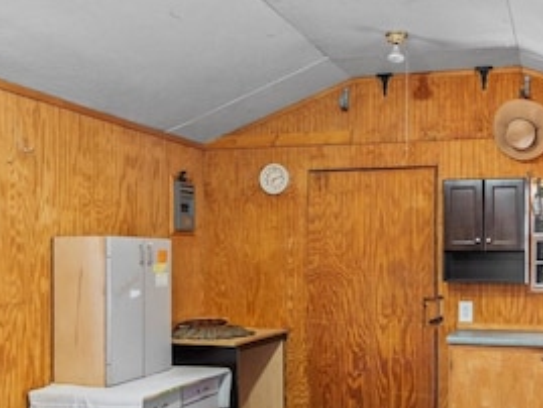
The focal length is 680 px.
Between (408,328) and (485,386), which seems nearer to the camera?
(485,386)

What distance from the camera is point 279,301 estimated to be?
16.8 ft

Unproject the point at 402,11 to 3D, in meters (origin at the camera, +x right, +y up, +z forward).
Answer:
(0.69, 0.98, 3.54)

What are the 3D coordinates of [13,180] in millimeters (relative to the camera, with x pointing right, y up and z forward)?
(-1279, 98, 3647)

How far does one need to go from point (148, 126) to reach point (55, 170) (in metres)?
0.96

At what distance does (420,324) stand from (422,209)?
82cm

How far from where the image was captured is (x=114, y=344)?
3.75 metres

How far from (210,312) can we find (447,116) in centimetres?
232

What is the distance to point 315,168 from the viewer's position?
5078mm

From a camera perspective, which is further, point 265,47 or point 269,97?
point 269,97

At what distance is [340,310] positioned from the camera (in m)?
4.92

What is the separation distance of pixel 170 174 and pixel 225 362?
1452 mm

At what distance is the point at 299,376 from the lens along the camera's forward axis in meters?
4.98

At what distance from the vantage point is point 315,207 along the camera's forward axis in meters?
5.06

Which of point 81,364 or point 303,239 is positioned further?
point 303,239

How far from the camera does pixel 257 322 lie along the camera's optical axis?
16.9ft

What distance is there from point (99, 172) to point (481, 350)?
8.44 ft

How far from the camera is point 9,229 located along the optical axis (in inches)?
142

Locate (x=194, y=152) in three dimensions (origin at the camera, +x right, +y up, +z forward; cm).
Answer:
(-56, 37, 535)

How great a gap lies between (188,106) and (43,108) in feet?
3.35

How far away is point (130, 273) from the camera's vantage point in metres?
3.95
